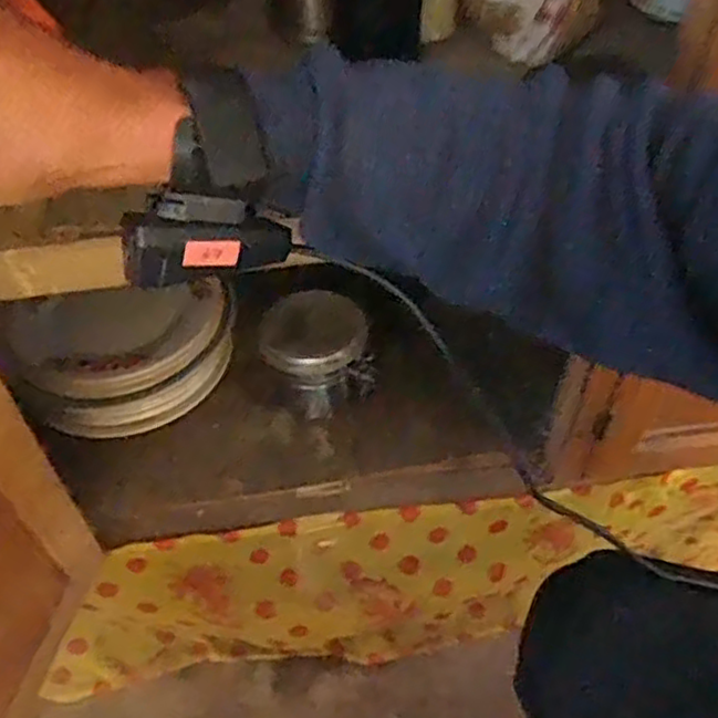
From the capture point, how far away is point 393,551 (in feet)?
2.217

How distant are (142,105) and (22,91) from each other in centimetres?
4.0

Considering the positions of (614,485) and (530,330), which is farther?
(614,485)

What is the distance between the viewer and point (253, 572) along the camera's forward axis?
26.34 inches

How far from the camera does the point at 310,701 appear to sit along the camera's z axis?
776 mm

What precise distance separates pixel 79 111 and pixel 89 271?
0.636ft

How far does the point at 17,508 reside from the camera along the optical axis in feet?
1.637

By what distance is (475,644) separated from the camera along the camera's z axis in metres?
0.812

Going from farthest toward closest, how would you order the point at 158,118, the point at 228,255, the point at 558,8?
the point at 558,8 → the point at 228,255 → the point at 158,118

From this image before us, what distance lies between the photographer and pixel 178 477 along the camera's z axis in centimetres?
68.5

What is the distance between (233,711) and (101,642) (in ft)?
0.509

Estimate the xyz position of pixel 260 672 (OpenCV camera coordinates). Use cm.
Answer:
(-10.2, 32.0, 79.2)

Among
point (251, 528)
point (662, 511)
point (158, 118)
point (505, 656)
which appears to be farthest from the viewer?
point (505, 656)

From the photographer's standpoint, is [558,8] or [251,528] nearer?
[558,8]

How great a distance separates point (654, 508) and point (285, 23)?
0.549 m

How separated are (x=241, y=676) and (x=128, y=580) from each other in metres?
0.201

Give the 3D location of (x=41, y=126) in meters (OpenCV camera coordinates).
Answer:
(-0.113, -0.083, 0.251)

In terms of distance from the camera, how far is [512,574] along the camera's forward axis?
707mm

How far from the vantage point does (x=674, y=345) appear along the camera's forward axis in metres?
0.324

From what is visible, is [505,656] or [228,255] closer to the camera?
[228,255]

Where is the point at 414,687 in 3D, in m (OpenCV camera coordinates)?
(0.056, 0.332, 0.788)

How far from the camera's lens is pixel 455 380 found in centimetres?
66.2

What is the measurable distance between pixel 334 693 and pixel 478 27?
645 millimetres
